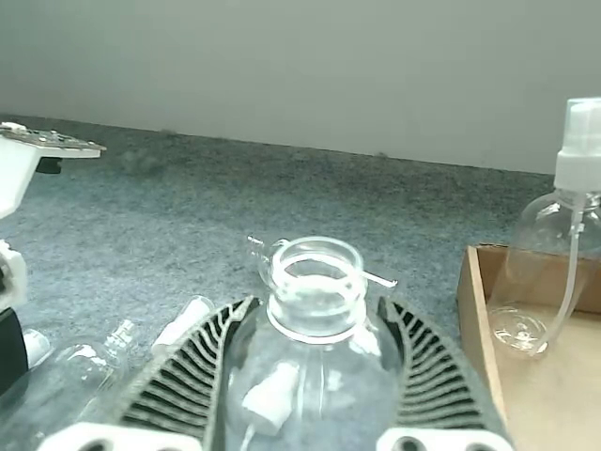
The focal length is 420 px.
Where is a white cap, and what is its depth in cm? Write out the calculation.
Location: (578, 157)
Edges: (577, 99), (577, 192)
Span in the image = 192 - 99 = 93 px
True span: about 4.3 cm
Distance from the camera = focal length * true span / span in the image = 420 * 4.3 / 93 = 19.4 cm
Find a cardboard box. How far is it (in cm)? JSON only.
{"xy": [546, 396], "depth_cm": 23.2}
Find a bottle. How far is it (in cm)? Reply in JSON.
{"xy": [334, 371], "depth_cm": 11.1}
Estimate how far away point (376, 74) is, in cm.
41.7
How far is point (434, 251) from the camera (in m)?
0.33
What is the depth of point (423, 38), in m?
0.39
